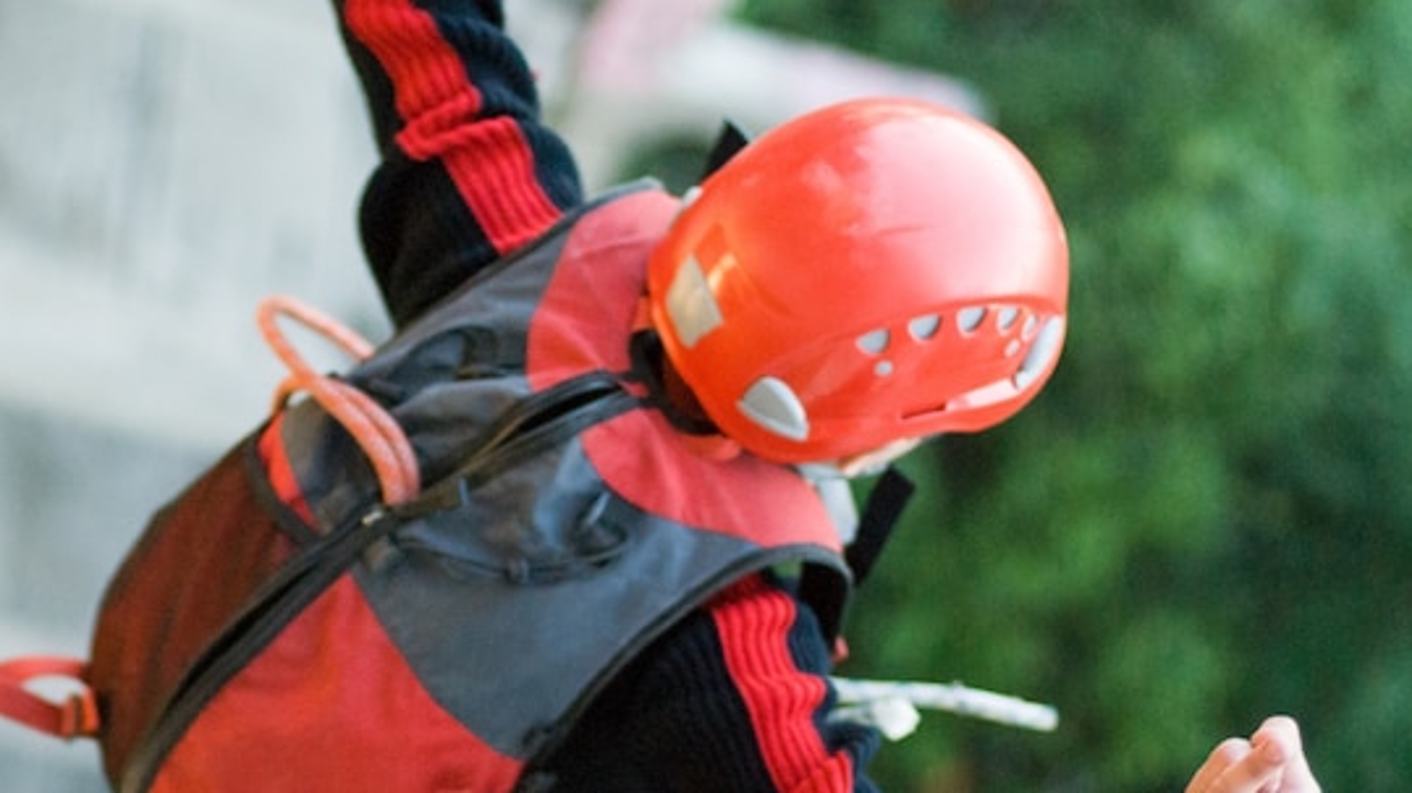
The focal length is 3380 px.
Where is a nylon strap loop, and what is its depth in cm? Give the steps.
Pixel: (341, 396)
Endpoints: (271, 299), (415, 495)
Apparent size = √((415 − 271)² + (495 − 299)²) = 243 px
True size ≈ 13.1 cm
Distance from the camera = focal length × true size ÷ apparent size = 3380 × 13.1 ÷ 243 = 182.2 cm
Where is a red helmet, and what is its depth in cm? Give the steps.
Pixel: (863, 283)
Endpoints: (658, 331), (1062, 231)
Apparent size = √((1062 − 658)² + (331 − 231)²) = 416 px
True size ≈ 21.5 cm
Distance from the camera = focal length × true size ÷ apparent size = 3380 × 21.5 ÷ 416 = 174.7 cm
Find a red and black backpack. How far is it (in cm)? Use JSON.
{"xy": [404, 616], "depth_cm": 182.2}
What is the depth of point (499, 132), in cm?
193.3
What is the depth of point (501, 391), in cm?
182.0
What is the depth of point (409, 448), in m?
1.830
